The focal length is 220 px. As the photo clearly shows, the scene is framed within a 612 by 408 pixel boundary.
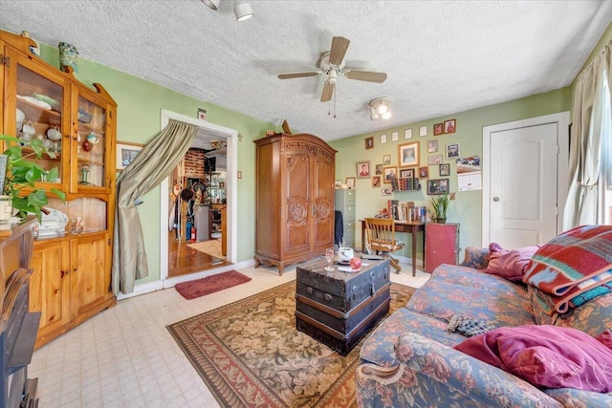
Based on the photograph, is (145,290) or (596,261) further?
(145,290)

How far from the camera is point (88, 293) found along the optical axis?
6.64ft

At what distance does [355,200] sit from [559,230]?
9.37ft

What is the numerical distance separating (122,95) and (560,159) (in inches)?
205

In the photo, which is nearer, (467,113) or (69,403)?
(69,403)

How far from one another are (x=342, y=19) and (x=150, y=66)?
2016mm

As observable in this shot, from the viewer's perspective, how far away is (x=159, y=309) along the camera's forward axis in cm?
226

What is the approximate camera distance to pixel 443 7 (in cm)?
159

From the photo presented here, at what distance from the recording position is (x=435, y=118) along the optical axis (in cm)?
363

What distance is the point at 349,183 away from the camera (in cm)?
475

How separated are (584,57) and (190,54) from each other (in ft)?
12.3

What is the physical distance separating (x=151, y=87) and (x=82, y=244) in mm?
1880

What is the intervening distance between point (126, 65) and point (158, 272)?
7.68 ft

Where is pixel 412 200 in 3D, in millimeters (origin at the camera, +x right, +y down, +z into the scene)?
(1851, -66, 3879)

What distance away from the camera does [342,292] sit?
5.18 feet

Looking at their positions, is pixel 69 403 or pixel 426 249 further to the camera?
pixel 426 249

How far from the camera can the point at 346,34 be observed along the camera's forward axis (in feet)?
6.13

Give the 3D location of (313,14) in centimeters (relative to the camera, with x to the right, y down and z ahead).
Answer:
(5, -141, 166)

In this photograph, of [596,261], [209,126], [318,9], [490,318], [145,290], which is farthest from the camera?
[209,126]

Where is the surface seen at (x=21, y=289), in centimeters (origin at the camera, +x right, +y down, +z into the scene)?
(-107, 32, 84)

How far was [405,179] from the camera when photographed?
12.5 ft

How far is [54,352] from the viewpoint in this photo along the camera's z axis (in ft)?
5.28

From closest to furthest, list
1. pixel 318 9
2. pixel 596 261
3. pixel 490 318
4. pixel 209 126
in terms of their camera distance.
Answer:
1. pixel 596 261
2. pixel 490 318
3. pixel 318 9
4. pixel 209 126
